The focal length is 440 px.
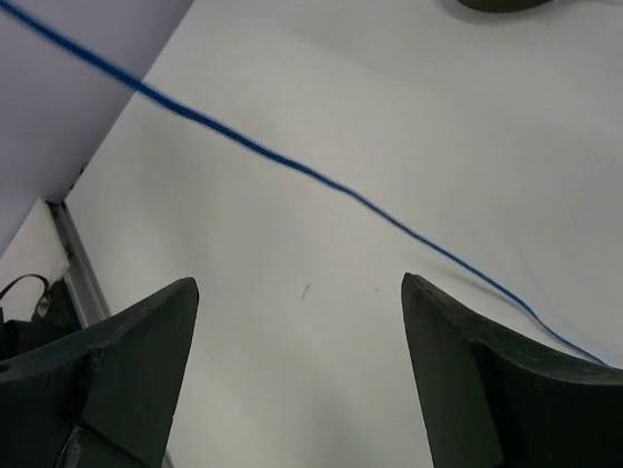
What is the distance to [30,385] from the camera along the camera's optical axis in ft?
0.211

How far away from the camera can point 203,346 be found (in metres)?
0.381

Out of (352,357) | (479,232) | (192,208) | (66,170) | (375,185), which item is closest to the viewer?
(479,232)

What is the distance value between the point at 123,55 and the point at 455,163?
0.544m

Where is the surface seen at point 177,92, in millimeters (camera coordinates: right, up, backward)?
(-163, 172, -531)

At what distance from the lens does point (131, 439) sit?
97 millimetres

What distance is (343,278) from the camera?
0.317m

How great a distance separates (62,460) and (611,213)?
258mm

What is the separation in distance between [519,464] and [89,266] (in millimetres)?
560

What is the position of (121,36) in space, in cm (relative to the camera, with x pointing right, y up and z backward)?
(-26.9, 28.0, -61.5)

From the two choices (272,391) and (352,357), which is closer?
(352,357)

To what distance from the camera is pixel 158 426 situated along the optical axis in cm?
11.3

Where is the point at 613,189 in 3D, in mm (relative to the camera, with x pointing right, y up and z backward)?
(162, 24, -231)

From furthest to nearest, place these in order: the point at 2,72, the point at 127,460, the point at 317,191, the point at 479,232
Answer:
the point at 2,72
the point at 317,191
the point at 479,232
the point at 127,460

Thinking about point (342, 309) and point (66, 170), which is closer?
point (342, 309)

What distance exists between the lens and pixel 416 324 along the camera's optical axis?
131 millimetres

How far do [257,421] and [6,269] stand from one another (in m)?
0.556

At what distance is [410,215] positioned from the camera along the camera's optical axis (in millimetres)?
299

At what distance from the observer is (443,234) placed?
0.922 feet

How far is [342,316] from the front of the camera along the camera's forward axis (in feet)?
1.012

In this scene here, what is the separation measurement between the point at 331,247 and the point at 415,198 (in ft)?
0.239

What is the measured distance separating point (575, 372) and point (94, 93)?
71.0 centimetres

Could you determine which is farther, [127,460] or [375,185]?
[375,185]
